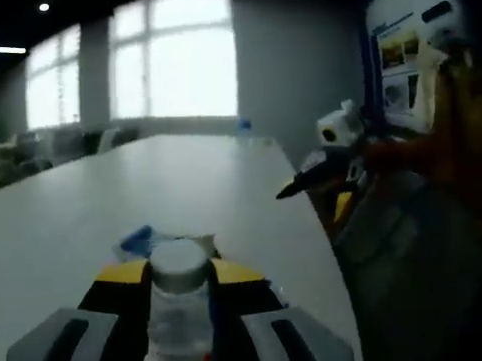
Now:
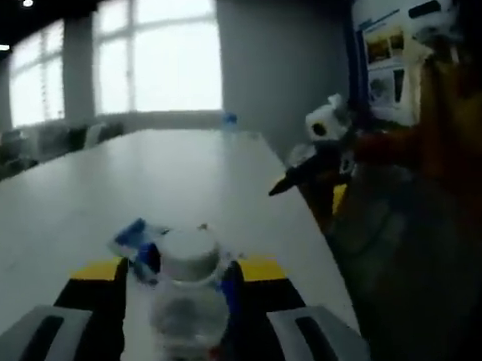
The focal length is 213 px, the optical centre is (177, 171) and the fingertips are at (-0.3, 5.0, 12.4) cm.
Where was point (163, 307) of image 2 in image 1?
[155, 318]
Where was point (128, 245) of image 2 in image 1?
[132, 251]
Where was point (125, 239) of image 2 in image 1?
[129, 246]
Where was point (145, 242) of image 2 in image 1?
[150, 249]
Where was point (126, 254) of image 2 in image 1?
[134, 259]
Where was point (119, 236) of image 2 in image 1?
[124, 242]
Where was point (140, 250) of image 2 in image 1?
[145, 257]
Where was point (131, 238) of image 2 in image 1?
[136, 245]
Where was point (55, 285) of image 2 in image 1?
[66, 288]
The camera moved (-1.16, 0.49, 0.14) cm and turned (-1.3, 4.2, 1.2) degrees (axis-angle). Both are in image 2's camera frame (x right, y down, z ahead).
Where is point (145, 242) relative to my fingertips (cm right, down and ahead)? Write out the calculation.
Match in image 1: (150, 249)
Lens distortion: small
Without the rotation = (150, 249) rotated by (1.3, -4.2, -1.2) degrees = (136, 245)
Disparity in x = 136 - 145 = -9 px, too small to triangulate
Depth ≈ 36.2 cm
Right of the camera ≈ -5.6 cm
Down from the camera ≈ 12.6 cm
Offset = (right, down, depth) - fingertips = (-5.6, 12.6, 36.2) - (-0.3, 5.0, 12.4) = (-5.3, 7.6, 23.8) cm
Between the fingers? no
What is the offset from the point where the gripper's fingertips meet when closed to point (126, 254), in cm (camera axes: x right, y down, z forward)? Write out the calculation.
Match in image 1: (134, 259)
Lens distortion: small
Without the rotation = (134, 259) rotated by (1.3, -4.2, -1.2) degrees = (120, 256)
Disparity in x = 120 - 126 = -6 px, too small to triangulate
Depth ≈ 32.1 cm
Right of the camera ≈ -8.2 cm
Down from the camera ≈ 13.4 cm
Offset = (right, down, depth) - fingertips = (-8.2, 13.4, 32.1) - (-0.3, 5.0, 12.4) = (-7.9, 8.4, 19.7) cm
Between the fingers? no
